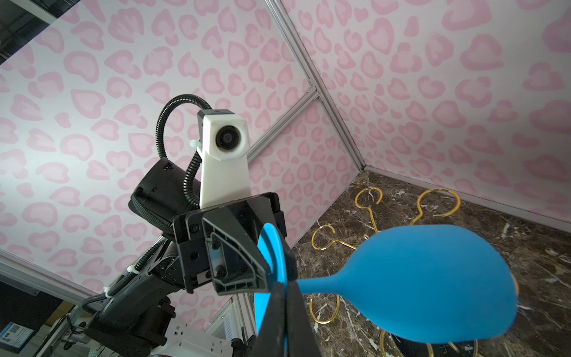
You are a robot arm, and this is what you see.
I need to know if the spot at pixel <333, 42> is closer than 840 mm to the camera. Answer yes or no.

Yes.

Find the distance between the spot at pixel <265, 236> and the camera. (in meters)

Approx. 0.13 m.

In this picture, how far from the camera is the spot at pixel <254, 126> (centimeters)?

Approx. 73 cm.

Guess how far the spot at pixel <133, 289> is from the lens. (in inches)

Approx. 12 in.

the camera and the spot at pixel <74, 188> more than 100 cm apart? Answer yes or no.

No.

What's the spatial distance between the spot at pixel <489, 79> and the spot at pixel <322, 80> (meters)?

Approx. 0.48 m.

